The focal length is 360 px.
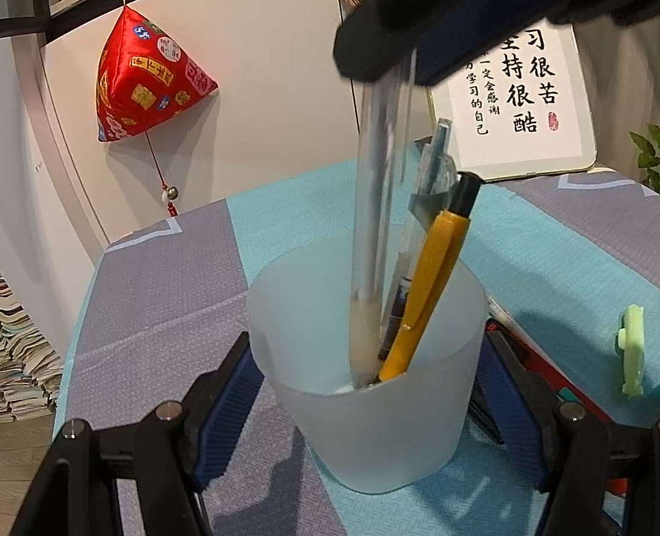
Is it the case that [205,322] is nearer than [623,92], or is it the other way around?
[205,322]

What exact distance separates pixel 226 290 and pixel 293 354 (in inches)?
5.99

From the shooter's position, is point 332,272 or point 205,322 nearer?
point 332,272

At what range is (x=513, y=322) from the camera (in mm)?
192

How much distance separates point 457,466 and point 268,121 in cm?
57.1

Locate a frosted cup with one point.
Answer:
(373, 391)

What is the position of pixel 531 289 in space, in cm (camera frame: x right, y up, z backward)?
(13.2, -1.6, -21.3)

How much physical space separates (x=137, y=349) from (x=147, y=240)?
0.176 meters

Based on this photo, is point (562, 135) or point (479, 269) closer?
point (479, 269)

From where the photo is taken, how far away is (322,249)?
0.127m

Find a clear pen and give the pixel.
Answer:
(379, 214)

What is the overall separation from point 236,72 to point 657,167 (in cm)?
73.0

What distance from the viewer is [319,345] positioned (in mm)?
151

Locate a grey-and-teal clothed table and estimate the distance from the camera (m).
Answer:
(580, 273), 0.212 m

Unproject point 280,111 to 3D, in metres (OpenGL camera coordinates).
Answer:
(-0.089, 0.261, -0.566)

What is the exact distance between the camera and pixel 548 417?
67mm

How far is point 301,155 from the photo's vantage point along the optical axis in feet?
2.044

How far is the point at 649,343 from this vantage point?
0.150 meters

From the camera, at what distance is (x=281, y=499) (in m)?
0.144

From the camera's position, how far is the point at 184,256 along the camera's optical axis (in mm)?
330
